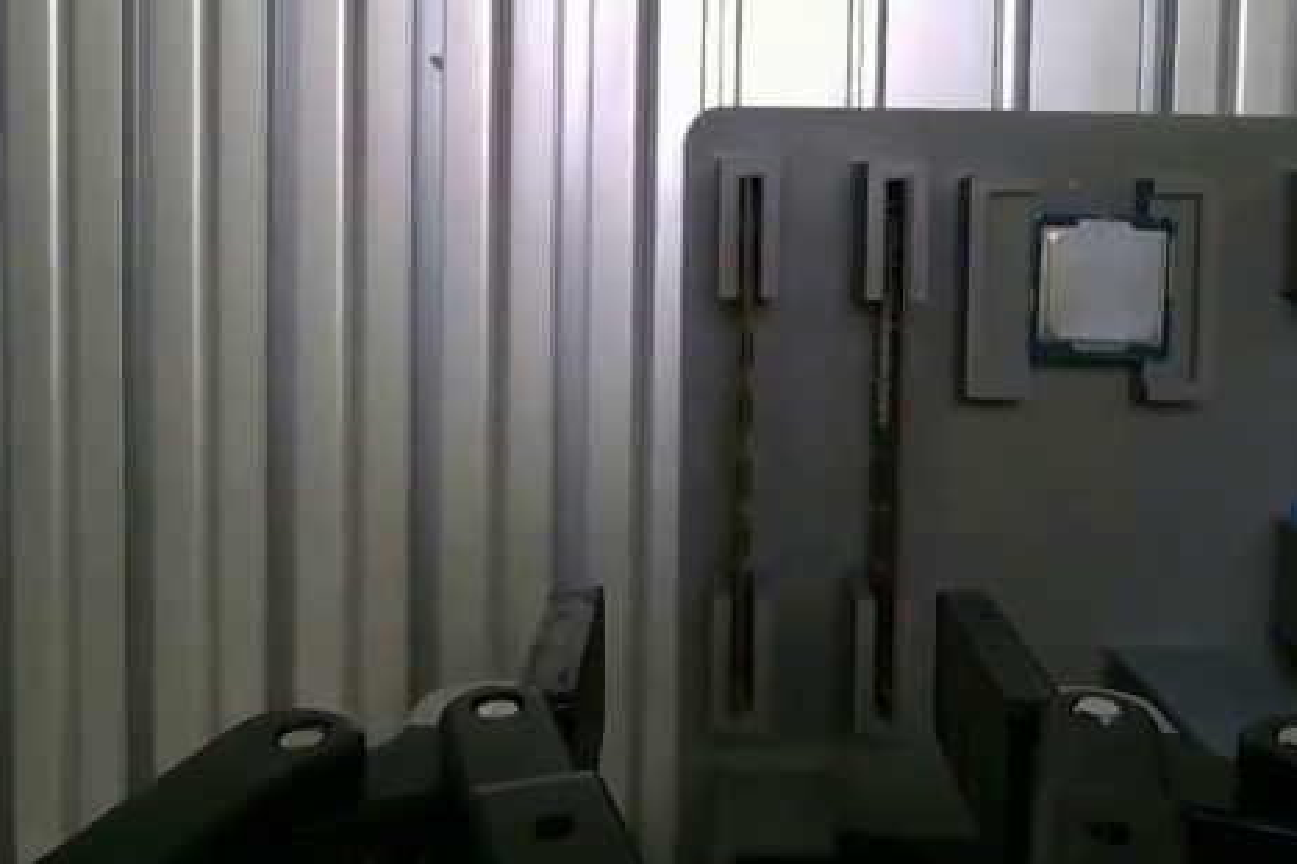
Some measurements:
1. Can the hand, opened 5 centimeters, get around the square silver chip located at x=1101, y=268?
Yes.
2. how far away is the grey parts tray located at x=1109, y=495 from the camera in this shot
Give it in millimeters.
291 millimeters.
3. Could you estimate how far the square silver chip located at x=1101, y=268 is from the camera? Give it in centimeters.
Maybe 27.6 centimeters.
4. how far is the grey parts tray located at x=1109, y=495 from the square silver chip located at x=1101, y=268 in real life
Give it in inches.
I'd say 2.5 inches.
